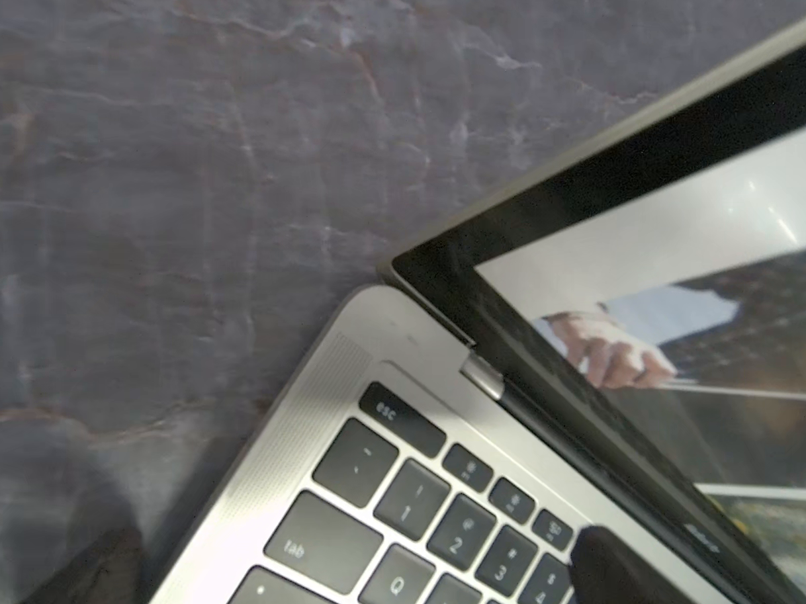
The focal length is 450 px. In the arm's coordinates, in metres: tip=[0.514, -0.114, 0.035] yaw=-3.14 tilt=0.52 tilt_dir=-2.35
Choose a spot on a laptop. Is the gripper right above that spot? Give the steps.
Laptop: pixel (670, 354)
Spot straight below the gripper: (330, 527)
Gap right in the picture ≈ 0.059 m
Gap up in the picture ≈ 0.041 m
Picture right, in the arm's axes = (cos(yaw), sin(yaw)) = (cos(-3.14), sin(-3.14)) = (-1.000, -0.002)
Picture up, in the arm's axes = (-sin(yaw), cos(yaw)) = (0.002, -1.000)
Move = gap right · picture right + gap up · picture up = 0.059 · (-1.000, -0.002) + 0.041 · (0.002, -1.000) = (-0.059, -0.041) m
New position = tip + move = (0.514, -0.114) + (-0.059, -0.041) = (0.455, -0.155) m
Length of the move = √((-0.059)² + (-0.041)²) = 0.072 m
Lined up (within 0.02 m)? 0.072 ≥ 0.02, so no
